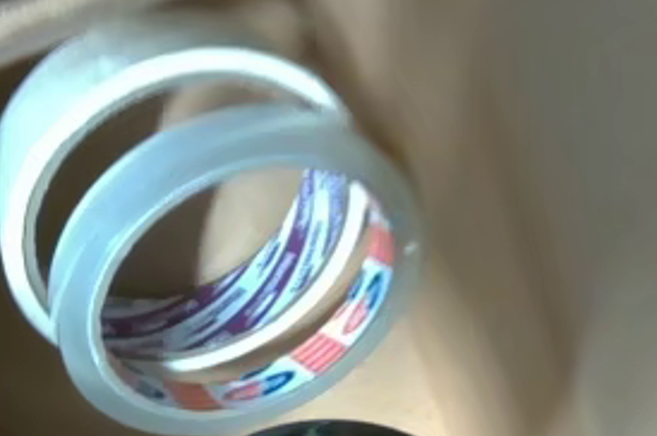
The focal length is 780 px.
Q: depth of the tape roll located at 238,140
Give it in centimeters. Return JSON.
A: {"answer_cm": 16.5}
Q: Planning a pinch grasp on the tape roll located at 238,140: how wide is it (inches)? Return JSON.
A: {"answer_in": 3.6}
